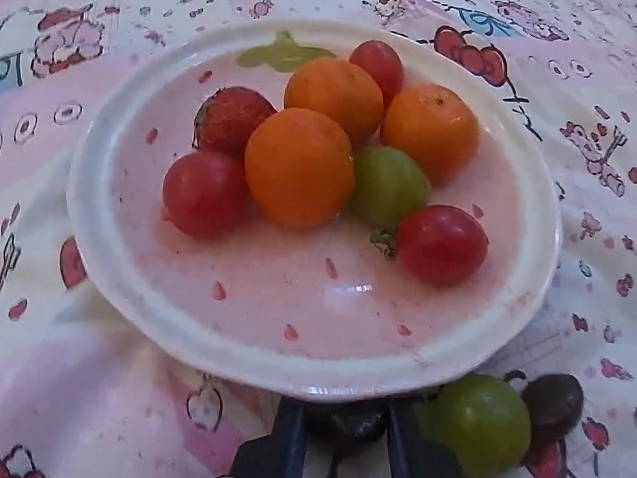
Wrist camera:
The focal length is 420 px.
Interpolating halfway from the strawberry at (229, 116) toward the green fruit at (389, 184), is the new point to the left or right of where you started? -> right
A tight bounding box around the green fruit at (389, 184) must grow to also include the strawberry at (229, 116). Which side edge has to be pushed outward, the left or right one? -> left
